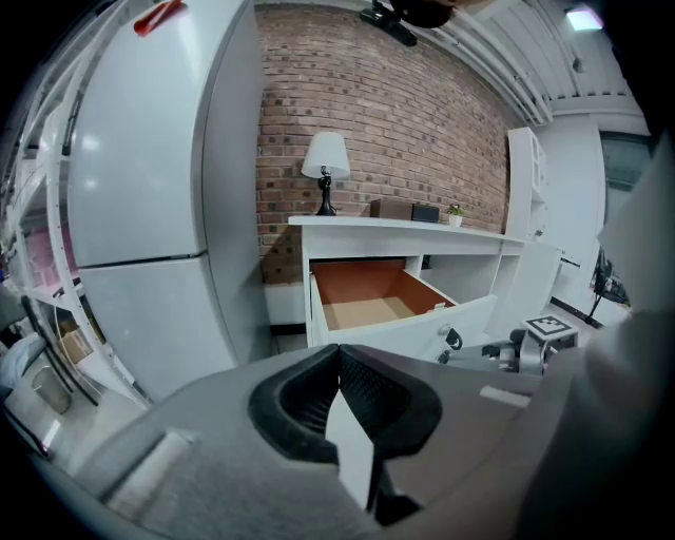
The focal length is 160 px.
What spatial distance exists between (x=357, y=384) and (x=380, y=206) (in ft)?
2.691

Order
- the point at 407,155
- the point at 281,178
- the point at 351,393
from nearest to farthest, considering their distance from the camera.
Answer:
1. the point at 351,393
2. the point at 281,178
3. the point at 407,155

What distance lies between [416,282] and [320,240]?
279 mm

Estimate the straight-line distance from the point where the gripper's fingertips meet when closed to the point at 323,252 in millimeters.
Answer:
261

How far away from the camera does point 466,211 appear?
3.594 feet

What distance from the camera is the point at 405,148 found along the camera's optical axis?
819 mm

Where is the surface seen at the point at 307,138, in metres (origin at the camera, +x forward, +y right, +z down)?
(0.691, -0.167, -0.687)

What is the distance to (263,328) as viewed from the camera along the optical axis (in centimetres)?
74.6

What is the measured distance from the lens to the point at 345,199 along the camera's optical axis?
84.8 cm

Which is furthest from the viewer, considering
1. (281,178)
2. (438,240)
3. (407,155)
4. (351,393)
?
(407,155)

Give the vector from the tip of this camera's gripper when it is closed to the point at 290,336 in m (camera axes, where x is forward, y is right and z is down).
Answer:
(0.873, -0.329, 0.389)

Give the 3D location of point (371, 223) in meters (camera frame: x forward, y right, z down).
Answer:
(0.296, 0.062, -0.090)

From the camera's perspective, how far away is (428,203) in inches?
38.60

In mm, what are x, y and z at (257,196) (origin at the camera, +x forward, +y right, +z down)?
(732, -421, -378)

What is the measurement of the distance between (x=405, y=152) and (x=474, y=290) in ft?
2.971

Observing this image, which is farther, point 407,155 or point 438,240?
point 407,155

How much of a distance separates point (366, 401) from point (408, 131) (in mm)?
1268

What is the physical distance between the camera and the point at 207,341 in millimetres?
294

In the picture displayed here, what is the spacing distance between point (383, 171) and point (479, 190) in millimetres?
1017

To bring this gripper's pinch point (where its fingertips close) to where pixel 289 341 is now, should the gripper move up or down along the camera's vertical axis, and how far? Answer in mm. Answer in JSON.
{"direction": "down", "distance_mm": 404}

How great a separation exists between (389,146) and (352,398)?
3.697ft

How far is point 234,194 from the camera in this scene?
41.7 cm

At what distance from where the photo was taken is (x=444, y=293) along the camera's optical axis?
88.1 cm

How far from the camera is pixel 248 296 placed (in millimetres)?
557

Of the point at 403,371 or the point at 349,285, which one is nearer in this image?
the point at 403,371

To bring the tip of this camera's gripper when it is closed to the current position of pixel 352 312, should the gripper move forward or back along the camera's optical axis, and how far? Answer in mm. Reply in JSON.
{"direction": "forward", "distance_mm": 313}

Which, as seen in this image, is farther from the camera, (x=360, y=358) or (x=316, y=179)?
(x=316, y=179)
